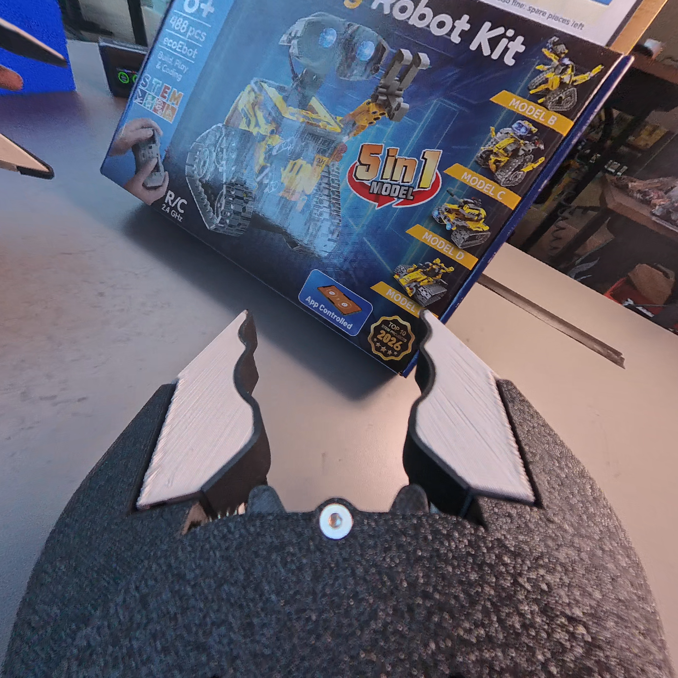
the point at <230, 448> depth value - 69 millimeters
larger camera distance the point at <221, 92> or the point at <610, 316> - the point at <610, 316>
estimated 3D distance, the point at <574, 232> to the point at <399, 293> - 2566 millimeters
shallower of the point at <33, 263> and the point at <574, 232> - the point at <33, 263>
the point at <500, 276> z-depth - 400 millimeters
